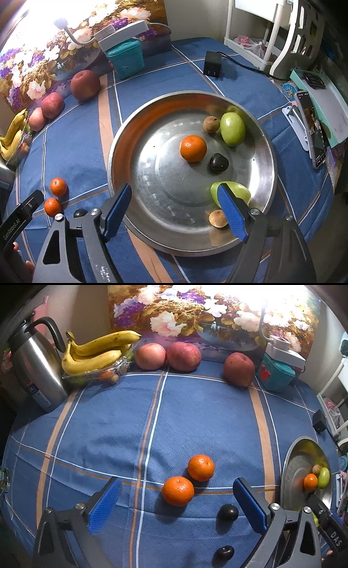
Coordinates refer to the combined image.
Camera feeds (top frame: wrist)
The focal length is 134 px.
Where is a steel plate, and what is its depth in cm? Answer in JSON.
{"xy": [135, 130], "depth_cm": 19.7}
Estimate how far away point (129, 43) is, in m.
0.215
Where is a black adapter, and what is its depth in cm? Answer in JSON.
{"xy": [212, 64], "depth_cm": 23.7}
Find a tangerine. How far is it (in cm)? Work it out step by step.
Pixel: (193, 148)
Edges: (179, 149), (207, 149)
Apparent span = 207 - 179 = 28 px
Physical span ≈ 3.7 cm
Distance from the camera = focal length * physical span / apparent span = 134 * 3.7 / 28 = 17.7 cm
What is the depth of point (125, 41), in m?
0.215
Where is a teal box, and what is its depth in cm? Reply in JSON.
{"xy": [126, 58], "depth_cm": 23.9}
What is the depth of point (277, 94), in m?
0.243
